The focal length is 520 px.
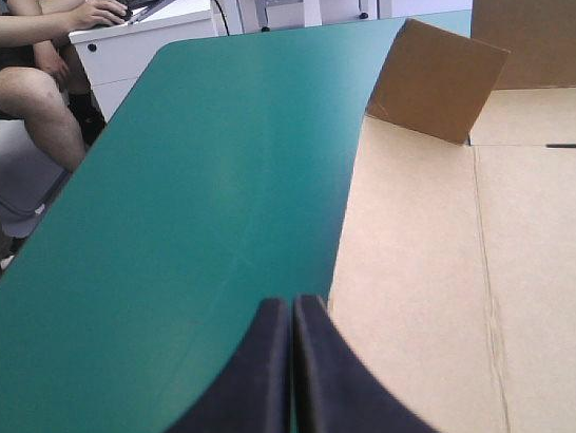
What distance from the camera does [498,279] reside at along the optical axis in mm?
342

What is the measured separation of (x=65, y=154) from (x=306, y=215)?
1291 mm

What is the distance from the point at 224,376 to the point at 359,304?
0.846ft

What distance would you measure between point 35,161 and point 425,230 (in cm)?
203.5

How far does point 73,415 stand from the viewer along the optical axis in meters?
0.312

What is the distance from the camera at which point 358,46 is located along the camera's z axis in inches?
25.35

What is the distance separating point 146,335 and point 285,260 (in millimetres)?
108

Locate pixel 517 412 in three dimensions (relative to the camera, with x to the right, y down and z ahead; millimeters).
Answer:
(118, 101, 276)

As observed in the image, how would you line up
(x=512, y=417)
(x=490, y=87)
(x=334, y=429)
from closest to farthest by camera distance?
(x=334, y=429) < (x=512, y=417) < (x=490, y=87)

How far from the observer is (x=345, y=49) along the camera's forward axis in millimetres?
644

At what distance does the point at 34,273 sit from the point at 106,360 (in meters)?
0.119

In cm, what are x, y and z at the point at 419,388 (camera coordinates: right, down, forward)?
(7.2, 9.4, 29.3)

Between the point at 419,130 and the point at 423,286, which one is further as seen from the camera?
the point at 419,130

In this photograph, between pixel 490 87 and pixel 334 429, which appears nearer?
pixel 334 429

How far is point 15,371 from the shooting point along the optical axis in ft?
1.119

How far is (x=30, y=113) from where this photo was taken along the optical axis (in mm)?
1385

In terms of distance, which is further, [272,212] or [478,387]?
[272,212]

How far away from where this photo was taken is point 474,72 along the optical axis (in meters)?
0.414

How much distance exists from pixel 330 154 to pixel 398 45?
0.112 meters

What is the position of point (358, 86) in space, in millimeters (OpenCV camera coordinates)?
(77, -143, 568)

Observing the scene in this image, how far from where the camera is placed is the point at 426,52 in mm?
412

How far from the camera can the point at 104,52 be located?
141.7 cm

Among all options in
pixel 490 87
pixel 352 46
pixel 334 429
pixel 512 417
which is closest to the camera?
pixel 334 429
